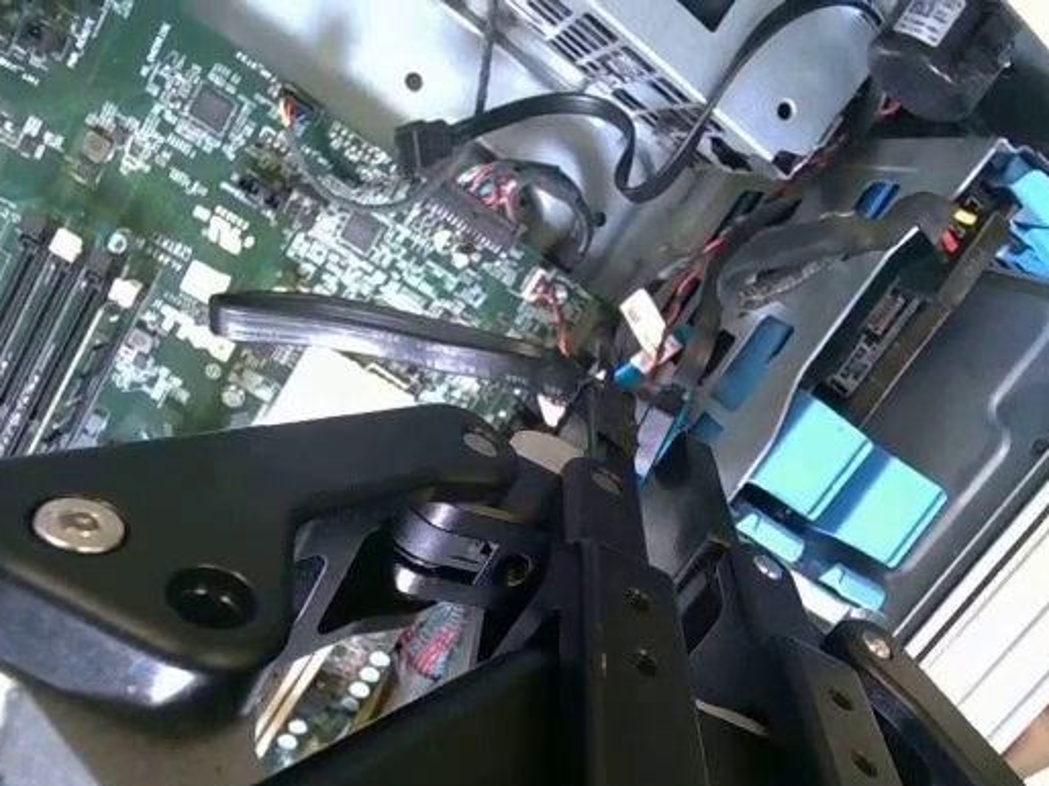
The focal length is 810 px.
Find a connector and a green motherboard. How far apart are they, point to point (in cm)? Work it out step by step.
Connector: at (427, 141), depth ~ 25.6 cm
Green motherboard: at (131, 188), depth ~ 26.8 cm
Gap across the image ~ 10.2 cm
Depth gap = 26.8 - 25.6 = 1.2 cm
Distance = sqrt(gap across the image**2 + depth gap**2) = sqrt(10.2**2 + 1.2**2) = 10.3 cm
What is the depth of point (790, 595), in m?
0.12
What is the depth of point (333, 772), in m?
0.06
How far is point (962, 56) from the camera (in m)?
0.19
